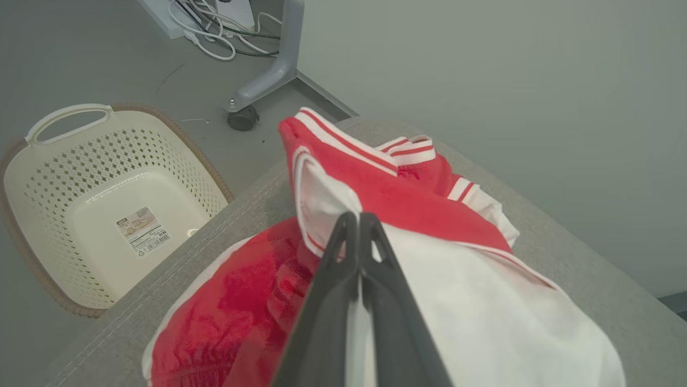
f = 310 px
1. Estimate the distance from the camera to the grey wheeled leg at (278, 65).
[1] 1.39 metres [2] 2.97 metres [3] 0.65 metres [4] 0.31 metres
3
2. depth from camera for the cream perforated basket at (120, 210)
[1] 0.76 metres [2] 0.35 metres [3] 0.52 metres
3
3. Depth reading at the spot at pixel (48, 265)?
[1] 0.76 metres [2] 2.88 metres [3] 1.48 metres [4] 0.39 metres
4
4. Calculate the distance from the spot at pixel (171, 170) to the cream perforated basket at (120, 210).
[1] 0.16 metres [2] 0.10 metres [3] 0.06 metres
2
